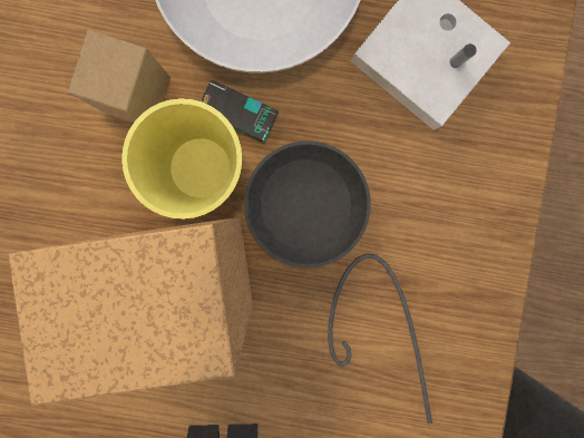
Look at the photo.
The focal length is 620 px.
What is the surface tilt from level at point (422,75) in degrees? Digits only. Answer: 0
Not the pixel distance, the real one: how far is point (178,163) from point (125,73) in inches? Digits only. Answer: 3.8
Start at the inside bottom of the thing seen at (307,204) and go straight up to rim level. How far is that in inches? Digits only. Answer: 0.9
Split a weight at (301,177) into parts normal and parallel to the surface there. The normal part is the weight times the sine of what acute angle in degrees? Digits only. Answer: 90
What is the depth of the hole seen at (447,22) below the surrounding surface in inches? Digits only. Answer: 0.5
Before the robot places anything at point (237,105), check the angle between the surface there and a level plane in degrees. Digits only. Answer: 0
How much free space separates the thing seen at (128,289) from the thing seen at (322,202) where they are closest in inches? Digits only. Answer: 0.2
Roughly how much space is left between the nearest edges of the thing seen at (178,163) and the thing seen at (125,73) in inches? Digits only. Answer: 0.4
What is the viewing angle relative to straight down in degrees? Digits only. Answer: 2
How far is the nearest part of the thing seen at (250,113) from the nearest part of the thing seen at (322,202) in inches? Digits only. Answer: 0.5
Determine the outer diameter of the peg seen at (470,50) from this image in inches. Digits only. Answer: 0.3
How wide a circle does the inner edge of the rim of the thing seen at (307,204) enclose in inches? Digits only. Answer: 3.3
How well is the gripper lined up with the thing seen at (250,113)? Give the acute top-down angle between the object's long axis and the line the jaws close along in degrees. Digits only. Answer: 26
